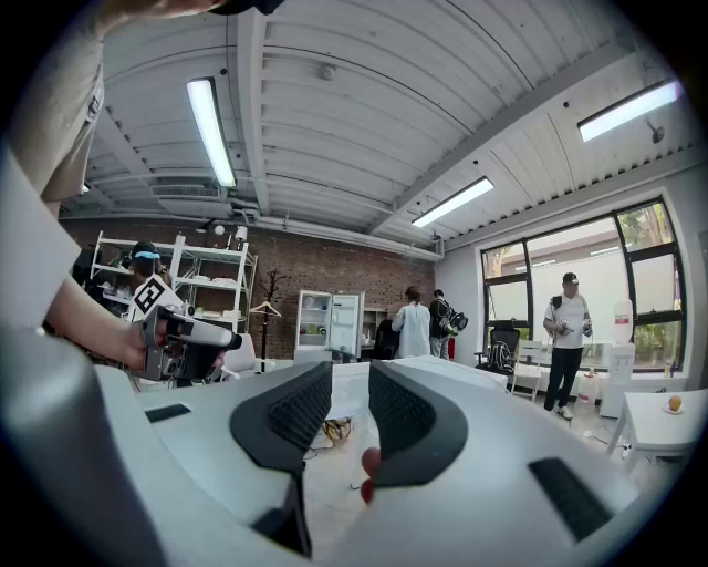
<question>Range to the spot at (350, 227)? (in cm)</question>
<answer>The z-distance from the camera to the spot at (350, 227) is 345.3 cm.</answer>
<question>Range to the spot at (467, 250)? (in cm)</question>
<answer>The z-distance from the camera to the spot at (467, 250) is 325.3 cm.</answer>
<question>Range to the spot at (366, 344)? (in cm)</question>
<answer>The z-distance from the camera to the spot at (366, 344) is 279.6 cm.</answer>
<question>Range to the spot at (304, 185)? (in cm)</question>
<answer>The z-distance from the camera to the spot at (304, 185) is 217.9 cm.</answer>
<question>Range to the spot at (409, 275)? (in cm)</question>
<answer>The z-distance from the camera to the spot at (409, 275) is 375.8 cm.</answer>
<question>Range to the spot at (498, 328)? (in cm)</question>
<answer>The z-distance from the camera to the spot at (498, 328) is 223.5 cm.</answer>
